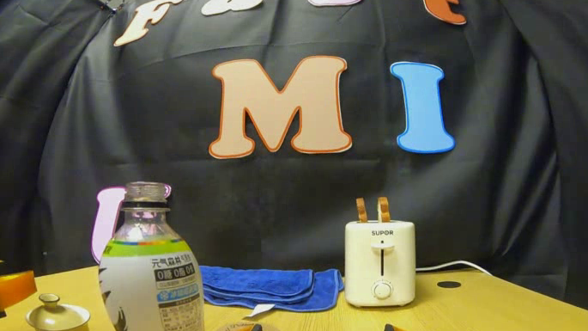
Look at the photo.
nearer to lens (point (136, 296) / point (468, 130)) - Point (136, 296).
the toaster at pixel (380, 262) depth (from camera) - 416 millimetres.
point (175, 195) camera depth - 771 millimetres.
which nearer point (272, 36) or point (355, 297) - Point (355, 297).
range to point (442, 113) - 759 millimetres.
